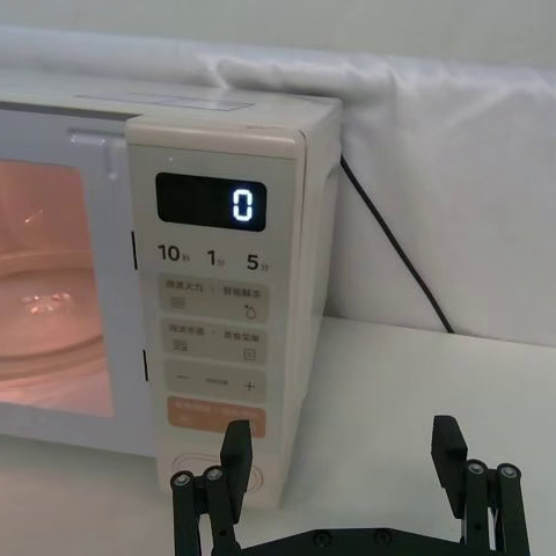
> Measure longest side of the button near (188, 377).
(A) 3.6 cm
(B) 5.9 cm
B
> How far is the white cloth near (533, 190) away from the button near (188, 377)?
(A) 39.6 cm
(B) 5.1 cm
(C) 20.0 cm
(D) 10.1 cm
A
